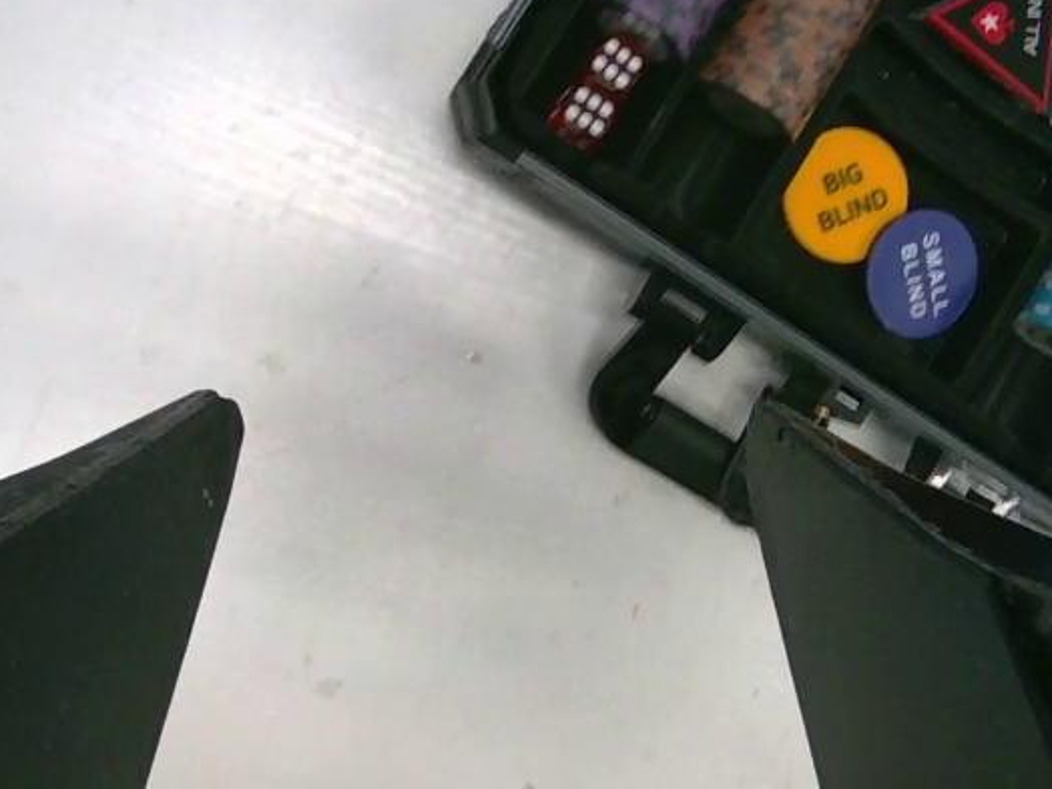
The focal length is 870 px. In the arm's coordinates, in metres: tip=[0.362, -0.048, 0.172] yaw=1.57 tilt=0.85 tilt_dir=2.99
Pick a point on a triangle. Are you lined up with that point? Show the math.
Triangle: at (1002, 17)
Going straight down, the gripper lands at: (433, 342)
Offset right in the picture ≈ 0.210 m
Offset up in the picture ≈ 0.121 m
Picture right, in the arm's axes = (cos(yaw), sin(yaw)) = (cos(1.57), sin(1.57)) = (0.001, 1.000)
Picture up, in the arm's axes = (-sin(yaw), cos(yaw)) = (-1.000, 0.001)
Move = offset right × picture right + offset up × picture up = 0.210 × (0.001, 1.000) + 0.121 × (-1.000, 0.001) = (-0.121, 0.210) m
Goal = tip + move = (0.362, -0.048) + (-0.121, 0.210) = (0.241, 0.162) m
Distance to move = √((-0.121)² + 0.210²) = 0.242 m
Lined up (within 0.02 m)? 0.242 ≥ 0.02, so no
